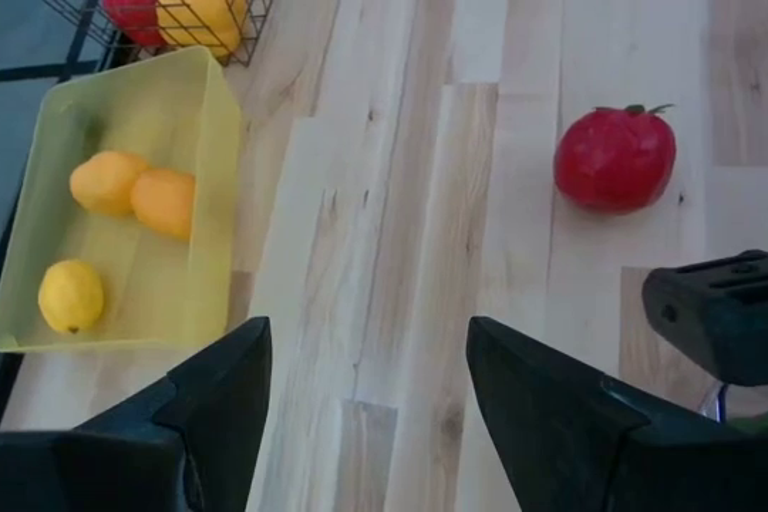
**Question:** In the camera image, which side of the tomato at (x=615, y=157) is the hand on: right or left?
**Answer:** left

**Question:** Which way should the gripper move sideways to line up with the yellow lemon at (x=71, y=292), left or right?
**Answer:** left

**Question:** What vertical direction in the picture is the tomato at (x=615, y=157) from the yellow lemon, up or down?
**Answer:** up

